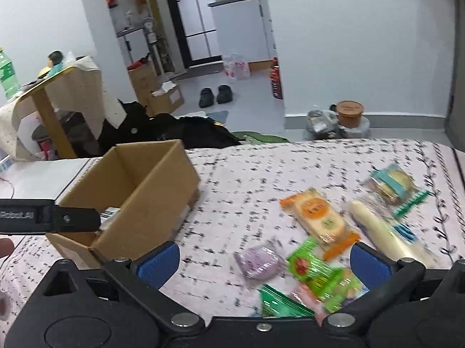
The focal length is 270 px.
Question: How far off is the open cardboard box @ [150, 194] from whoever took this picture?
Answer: It's about 30.0 cm away.

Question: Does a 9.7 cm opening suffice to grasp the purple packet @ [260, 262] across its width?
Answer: yes

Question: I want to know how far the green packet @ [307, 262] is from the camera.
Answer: It's 25.4 cm away.

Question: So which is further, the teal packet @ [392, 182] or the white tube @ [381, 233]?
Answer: My answer is the teal packet.

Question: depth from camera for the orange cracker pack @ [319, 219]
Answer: Approximately 29.0 cm.

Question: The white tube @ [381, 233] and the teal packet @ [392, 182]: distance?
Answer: They're about 9.1 cm apart.

